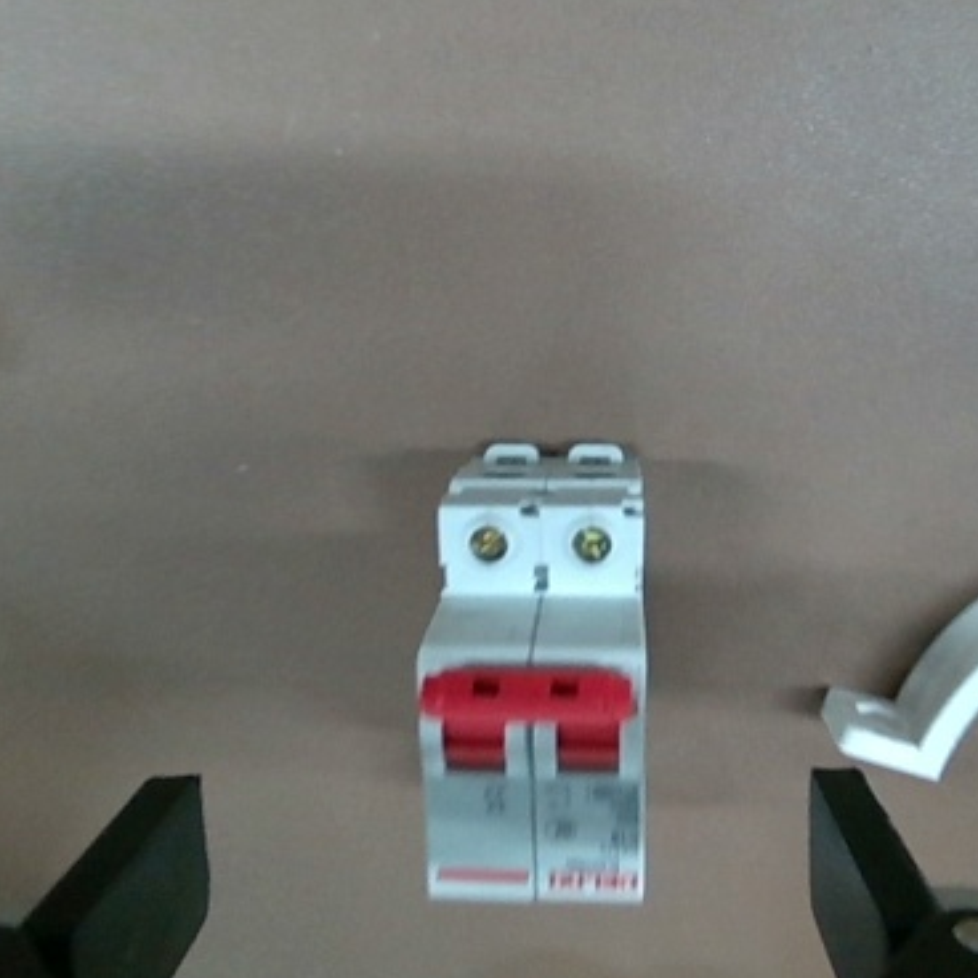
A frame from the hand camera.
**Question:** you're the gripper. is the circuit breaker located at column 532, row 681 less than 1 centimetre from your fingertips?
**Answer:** No

